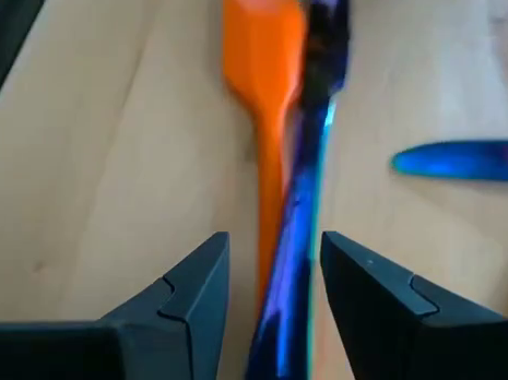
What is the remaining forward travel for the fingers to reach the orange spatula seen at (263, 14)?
I'd say 0.073 metres.
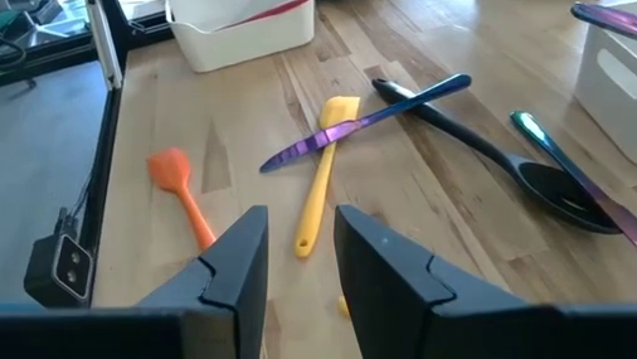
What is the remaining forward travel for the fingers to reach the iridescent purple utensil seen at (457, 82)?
I'd say 0.308 metres.
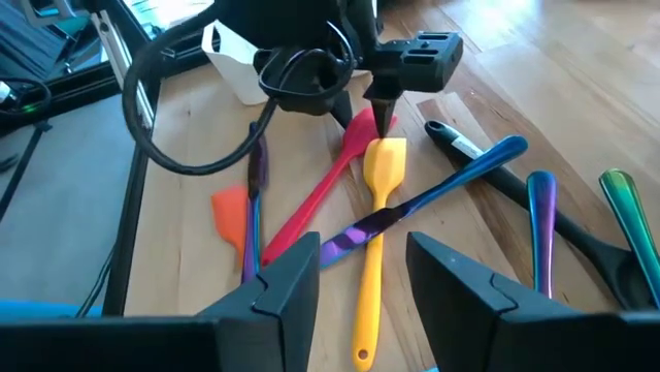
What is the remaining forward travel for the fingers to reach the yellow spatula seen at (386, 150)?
I'd say 0.217 metres.
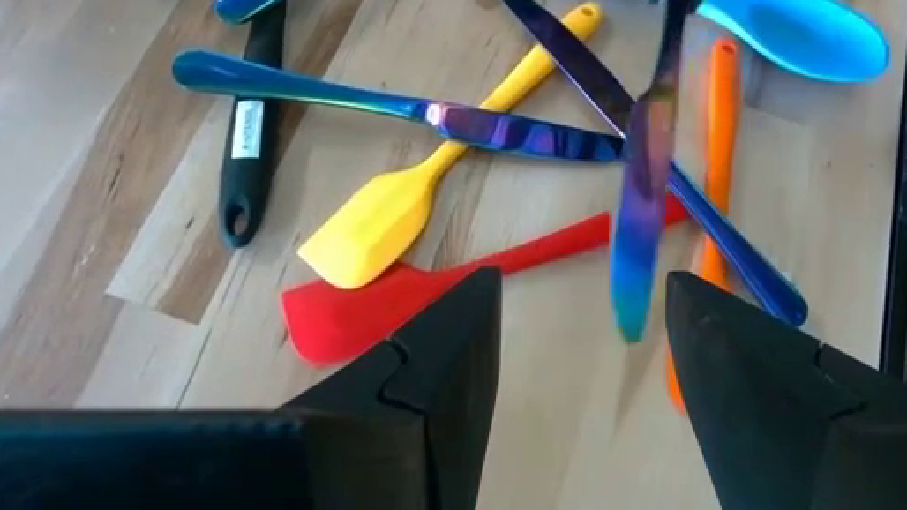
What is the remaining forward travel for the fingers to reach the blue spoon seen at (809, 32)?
I'd say 0.243 metres.
